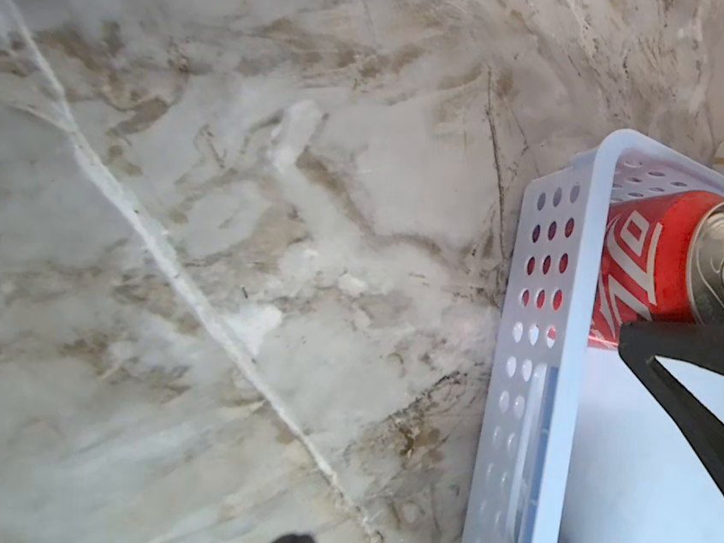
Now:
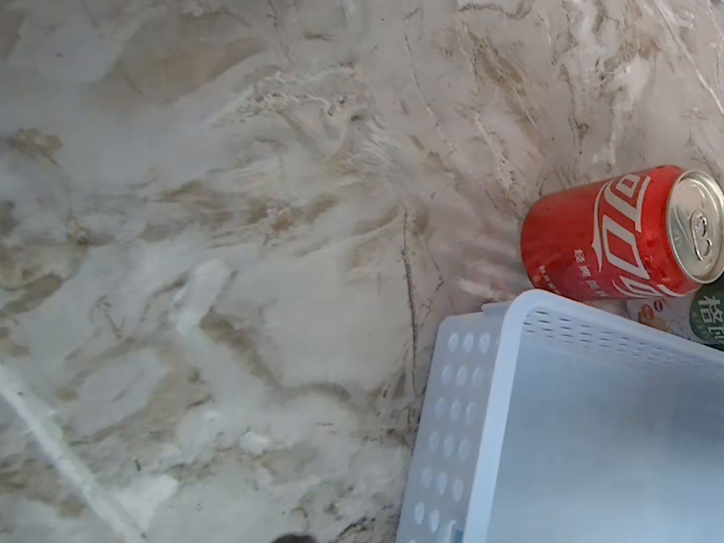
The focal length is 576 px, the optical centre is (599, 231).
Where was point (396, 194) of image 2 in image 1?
[480, 51]
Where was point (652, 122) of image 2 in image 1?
out of view
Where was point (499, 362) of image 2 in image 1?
[593, 200]
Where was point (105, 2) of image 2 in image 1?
out of view
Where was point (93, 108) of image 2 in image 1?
out of view
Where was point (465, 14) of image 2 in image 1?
out of view
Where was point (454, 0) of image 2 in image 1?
out of view
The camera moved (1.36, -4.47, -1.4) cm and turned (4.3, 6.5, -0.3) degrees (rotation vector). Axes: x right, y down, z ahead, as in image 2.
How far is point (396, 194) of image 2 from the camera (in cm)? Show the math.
In image 1: (480, 51)
Lens distortion: small, but non-square pixels can throw off triangulation
Depth ≈ 29.9 cm
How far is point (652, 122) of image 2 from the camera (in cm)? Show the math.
In image 1: out of view, so can't triangulate
Depth ≈ 45.6 cm
